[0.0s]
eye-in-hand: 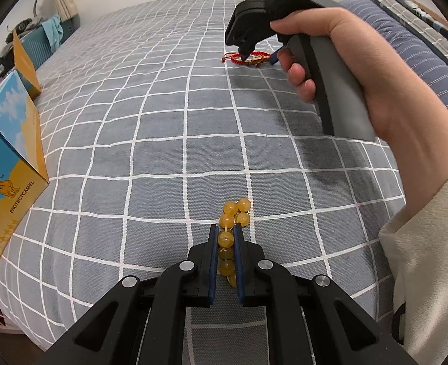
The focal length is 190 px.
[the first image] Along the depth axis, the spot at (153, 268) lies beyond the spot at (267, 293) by 2.0 inches.
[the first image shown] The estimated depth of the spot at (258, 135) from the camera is 6.5 inches.
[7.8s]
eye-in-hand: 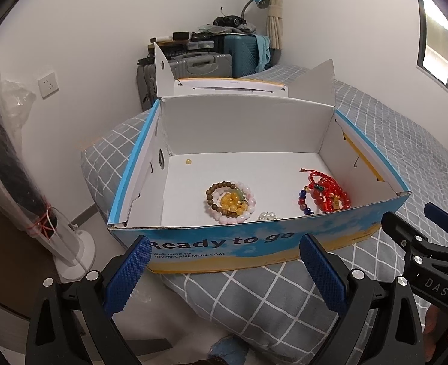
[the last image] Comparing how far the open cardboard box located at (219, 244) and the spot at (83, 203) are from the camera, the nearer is the open cardboard box located at (219, 244).
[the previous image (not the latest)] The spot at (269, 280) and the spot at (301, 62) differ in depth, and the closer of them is the spot at (269, 280).
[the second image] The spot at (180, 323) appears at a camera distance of 22.6 inches.
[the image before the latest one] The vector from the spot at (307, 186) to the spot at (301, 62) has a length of 4.1 inches.
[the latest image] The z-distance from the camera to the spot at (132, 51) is 25.4 inches.
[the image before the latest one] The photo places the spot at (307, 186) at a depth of 5.6 inches.
